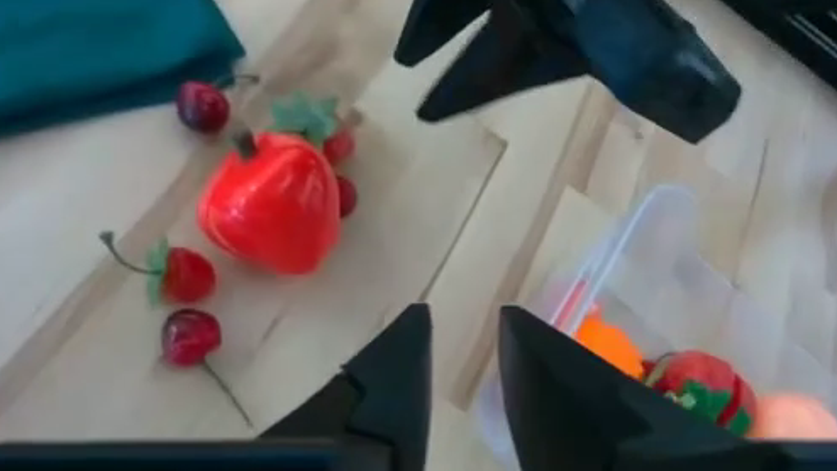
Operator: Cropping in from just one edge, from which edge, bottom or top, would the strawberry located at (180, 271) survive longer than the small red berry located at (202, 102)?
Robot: top
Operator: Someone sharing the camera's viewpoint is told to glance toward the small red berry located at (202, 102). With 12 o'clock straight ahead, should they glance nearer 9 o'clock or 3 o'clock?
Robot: 9 o'clock
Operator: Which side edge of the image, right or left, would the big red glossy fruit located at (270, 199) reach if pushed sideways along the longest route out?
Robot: right
